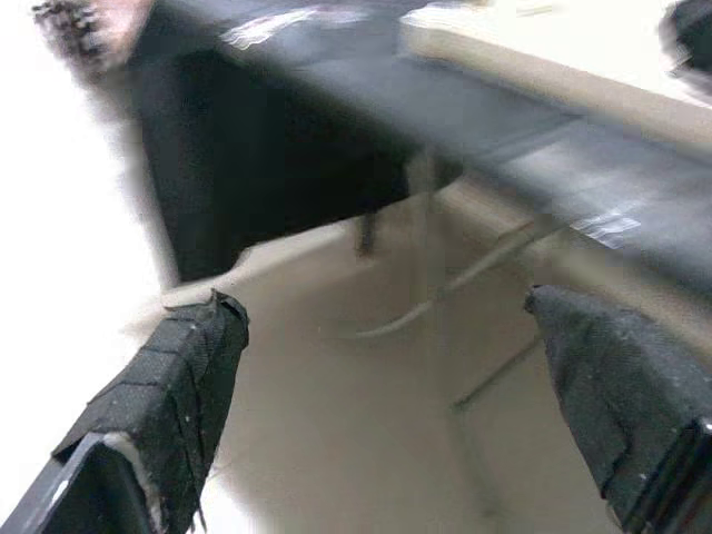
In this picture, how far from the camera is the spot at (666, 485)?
around 6.3 cm

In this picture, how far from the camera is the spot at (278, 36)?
around 48.3 cm

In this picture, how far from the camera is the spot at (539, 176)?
around 29.6 cm

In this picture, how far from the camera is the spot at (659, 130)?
around 36.2 cm

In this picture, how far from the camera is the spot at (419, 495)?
around 83.7 cm

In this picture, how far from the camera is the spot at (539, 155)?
around 31.8 cm

